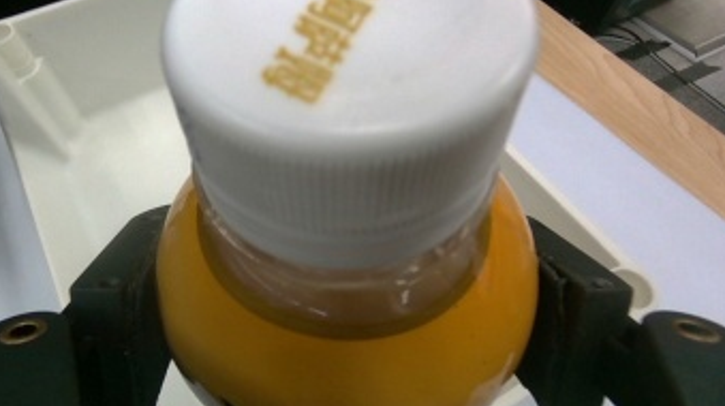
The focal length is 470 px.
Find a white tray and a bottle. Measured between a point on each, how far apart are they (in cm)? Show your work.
White tray: pixel (69, 65), depth ~ 28.4 cm
Bottle: pixel (345, 274), depth ~ 5.7 cm
Difference across the image ~ 18.1 cm
Depth difference = 28.4 - 5.7 = 22.7 cm
Total distance = sqrt(difference across the image**2 + depth difference**2) = sqrt(18.1**2 + 22.7**2) = 29.0 cm
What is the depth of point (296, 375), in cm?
6.5
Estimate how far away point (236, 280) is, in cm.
6.4
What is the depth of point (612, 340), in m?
0.072
